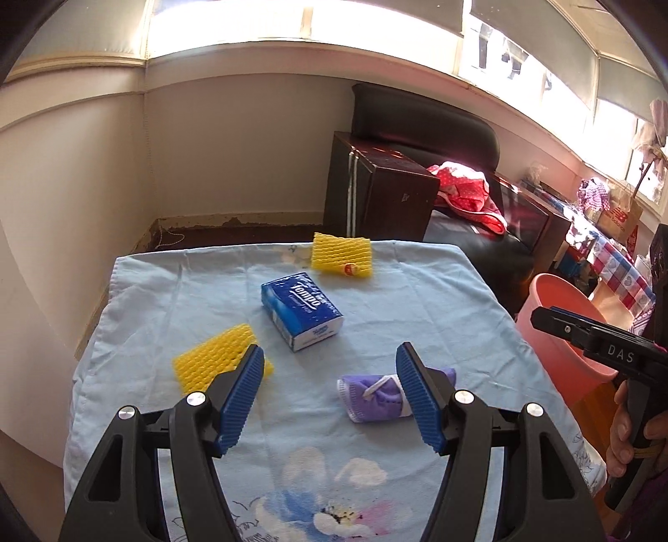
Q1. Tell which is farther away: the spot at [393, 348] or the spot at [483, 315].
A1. the spot at [483, 315]

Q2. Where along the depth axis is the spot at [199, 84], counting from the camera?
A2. around 30.6 inches

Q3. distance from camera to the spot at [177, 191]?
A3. around 43.9 inches

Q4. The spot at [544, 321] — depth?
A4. around 6.0 inches

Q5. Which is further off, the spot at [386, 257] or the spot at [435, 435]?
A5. the spot at [386, 257]

